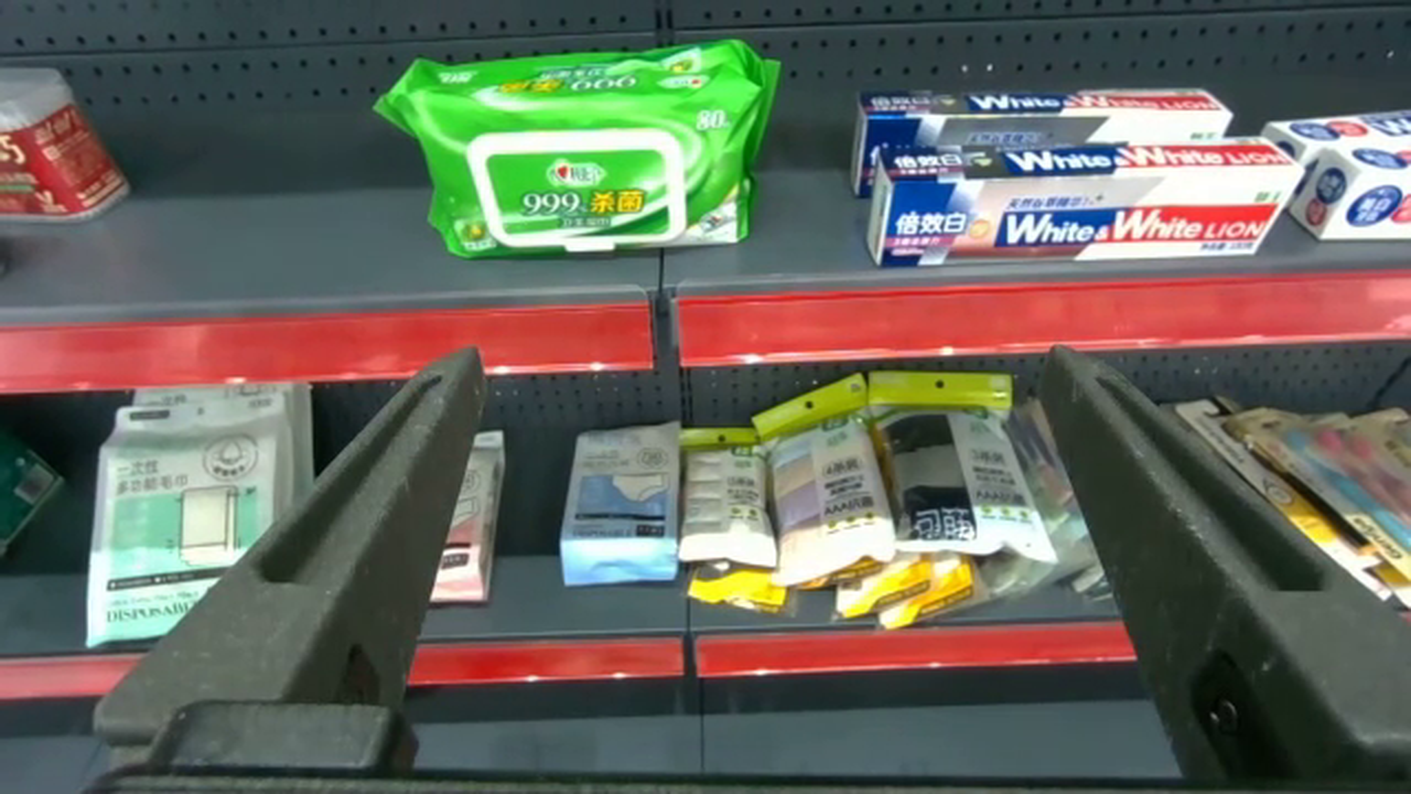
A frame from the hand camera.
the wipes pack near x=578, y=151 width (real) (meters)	0.11
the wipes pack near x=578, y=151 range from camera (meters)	0.39
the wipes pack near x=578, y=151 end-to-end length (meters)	0.19
